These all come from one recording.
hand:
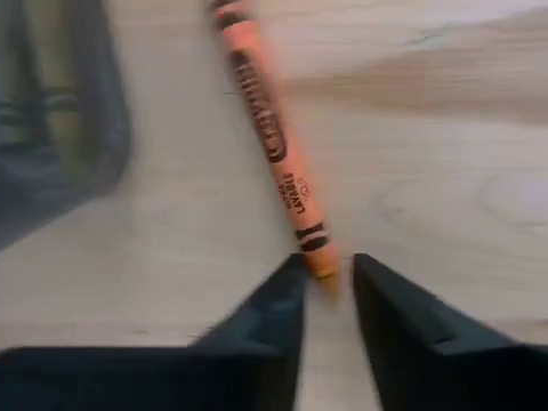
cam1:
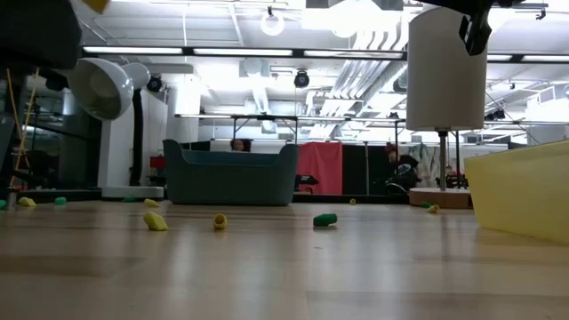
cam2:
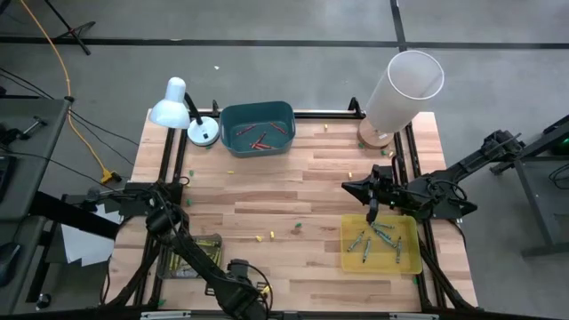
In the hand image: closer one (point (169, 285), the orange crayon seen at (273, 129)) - the orange crayon seen at (273, 129)
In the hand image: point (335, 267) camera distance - 10.4cm
